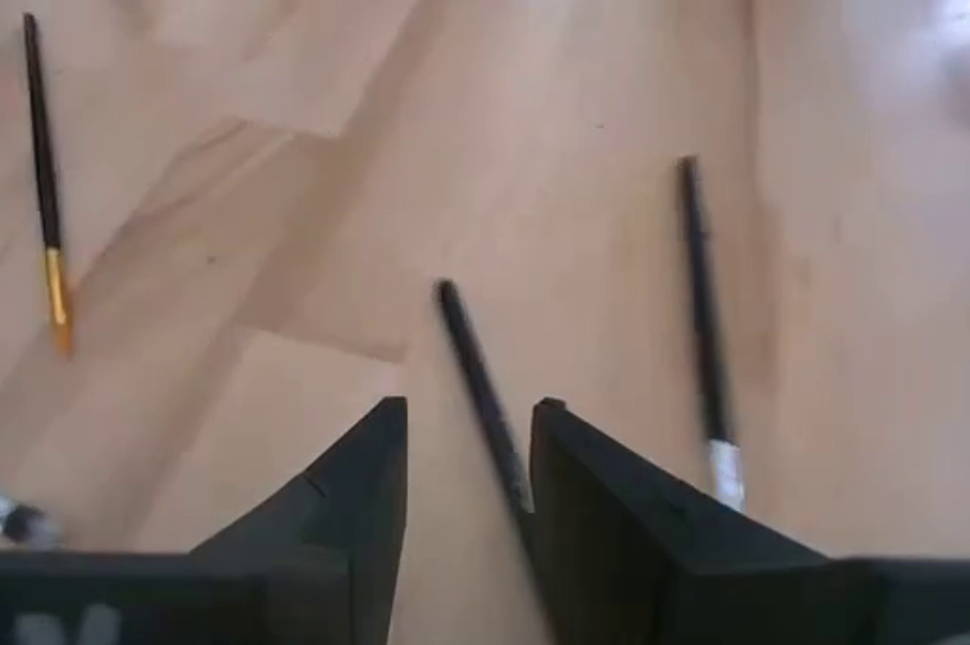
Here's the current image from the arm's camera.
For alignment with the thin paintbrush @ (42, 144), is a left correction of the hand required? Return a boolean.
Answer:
True
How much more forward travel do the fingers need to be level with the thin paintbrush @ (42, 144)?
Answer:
11.0 centimeters.
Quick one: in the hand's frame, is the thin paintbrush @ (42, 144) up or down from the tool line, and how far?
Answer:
Up by 4.7 centimeters.
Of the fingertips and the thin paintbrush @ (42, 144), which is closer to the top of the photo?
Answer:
The thin paintbrush @ (42, 144).
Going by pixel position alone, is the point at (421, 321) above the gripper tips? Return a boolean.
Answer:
True.
